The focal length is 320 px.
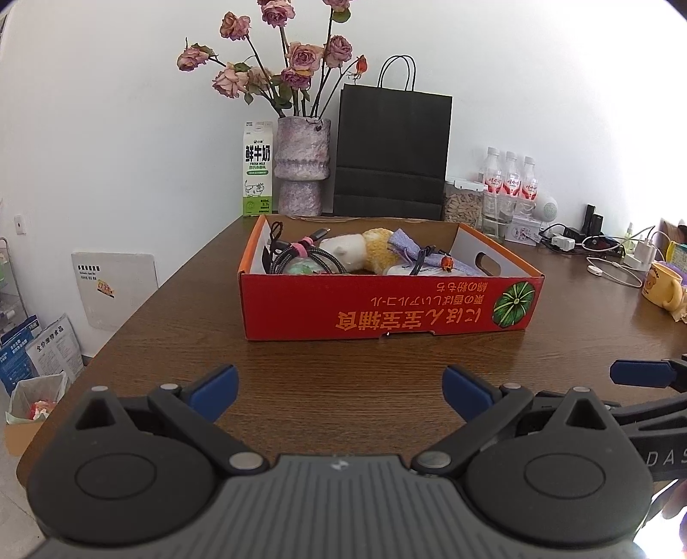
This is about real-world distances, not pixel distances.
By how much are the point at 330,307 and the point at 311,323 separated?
24 millimetres

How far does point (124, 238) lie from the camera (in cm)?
88.1

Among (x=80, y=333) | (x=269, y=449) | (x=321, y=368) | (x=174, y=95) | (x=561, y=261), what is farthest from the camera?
(x=80, y=333)

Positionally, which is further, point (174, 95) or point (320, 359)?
point (174, 95)

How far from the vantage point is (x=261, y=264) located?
1.140 feet

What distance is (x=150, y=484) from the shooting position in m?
0.044

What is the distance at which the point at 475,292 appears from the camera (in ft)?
0.991

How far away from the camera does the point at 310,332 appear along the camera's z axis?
0.302m

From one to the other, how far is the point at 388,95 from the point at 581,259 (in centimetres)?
63.0

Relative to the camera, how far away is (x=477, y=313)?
316mm

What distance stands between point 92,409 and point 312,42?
88.7 cm

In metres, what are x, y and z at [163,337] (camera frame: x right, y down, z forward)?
(-0.183, 0.051, 0.292)

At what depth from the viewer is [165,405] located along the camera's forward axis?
0.077 m

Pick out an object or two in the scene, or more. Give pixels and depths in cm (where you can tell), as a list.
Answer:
- purple cloth (405, 247): 37.6 cm
- black paper bag (391, 150): 67.4 cm
- milk carton (257, 167): 70.3 cm
- red cardboard box (386, 307): 29.7 cm
- yellow mug (662, 286)

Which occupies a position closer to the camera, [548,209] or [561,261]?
[561,261]

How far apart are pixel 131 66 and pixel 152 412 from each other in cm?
108.2

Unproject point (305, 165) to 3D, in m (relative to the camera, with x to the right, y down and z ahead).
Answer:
(-0.080, -0.273, 0.680)

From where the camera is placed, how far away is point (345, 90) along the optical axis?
2.051 ft
